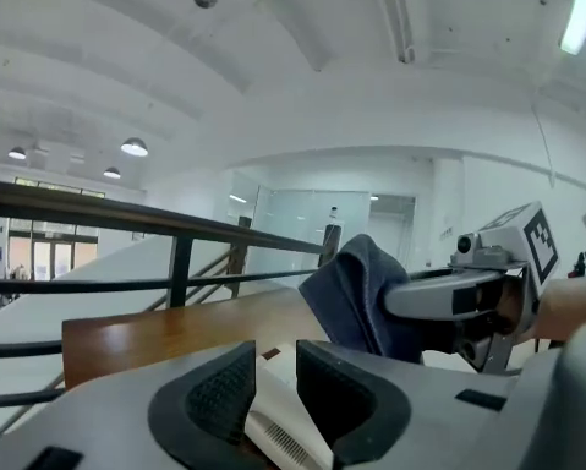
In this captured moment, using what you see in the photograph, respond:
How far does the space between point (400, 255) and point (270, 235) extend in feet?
14.794

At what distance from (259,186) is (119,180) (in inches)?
182.33

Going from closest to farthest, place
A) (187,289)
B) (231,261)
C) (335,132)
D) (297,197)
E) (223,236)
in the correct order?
(187,289), (223,236), (335,132), (231,261), (297,197)

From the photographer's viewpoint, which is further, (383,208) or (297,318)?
(383,208)

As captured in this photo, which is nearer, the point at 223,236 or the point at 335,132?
the point at 223,236

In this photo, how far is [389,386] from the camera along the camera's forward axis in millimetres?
47

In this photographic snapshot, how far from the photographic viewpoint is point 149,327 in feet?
1.052

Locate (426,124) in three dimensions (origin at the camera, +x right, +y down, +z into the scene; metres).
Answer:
(1.752, -1.478, 2.007)

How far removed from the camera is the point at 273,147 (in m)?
3.100

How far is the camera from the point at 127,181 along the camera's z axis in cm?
468.9

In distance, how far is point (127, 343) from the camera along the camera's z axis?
0.241 m

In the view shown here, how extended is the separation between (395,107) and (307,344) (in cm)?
317.5

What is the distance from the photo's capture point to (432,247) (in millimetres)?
2962

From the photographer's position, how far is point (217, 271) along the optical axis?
2.727 meters

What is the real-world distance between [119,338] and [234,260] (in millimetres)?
2844

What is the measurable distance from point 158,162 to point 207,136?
8.384 ft

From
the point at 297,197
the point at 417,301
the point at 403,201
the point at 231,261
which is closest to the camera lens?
the point at 417,301

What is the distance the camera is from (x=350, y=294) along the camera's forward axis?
13.6 cm

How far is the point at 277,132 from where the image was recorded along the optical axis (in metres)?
3.092

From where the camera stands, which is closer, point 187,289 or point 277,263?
point 187,289

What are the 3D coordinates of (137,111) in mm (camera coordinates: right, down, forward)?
(-3717, -3175, 3271)

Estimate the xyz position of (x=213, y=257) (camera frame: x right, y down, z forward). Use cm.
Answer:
(-125.7, 34.6, 274.3)

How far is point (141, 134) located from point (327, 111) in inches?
196.90
